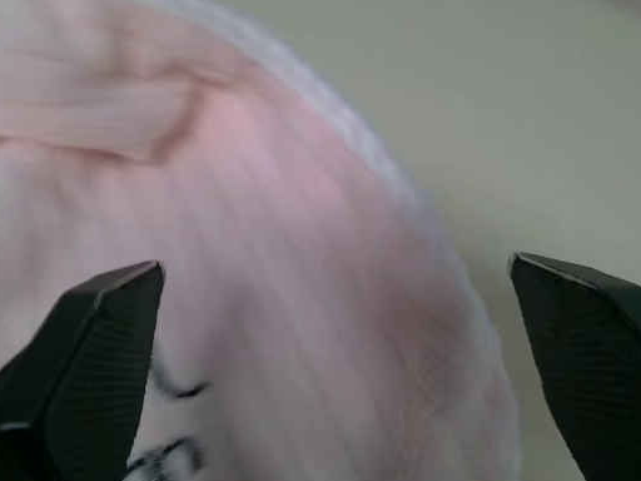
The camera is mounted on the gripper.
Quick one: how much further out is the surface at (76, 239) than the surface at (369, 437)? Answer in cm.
2 cm
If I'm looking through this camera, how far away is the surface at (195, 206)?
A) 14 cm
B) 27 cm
A)
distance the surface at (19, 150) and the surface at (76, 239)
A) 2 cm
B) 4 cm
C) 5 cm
B)
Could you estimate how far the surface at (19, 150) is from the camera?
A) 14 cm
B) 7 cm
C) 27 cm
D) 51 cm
A)
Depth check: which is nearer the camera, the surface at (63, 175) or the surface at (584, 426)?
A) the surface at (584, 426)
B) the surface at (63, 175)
A)
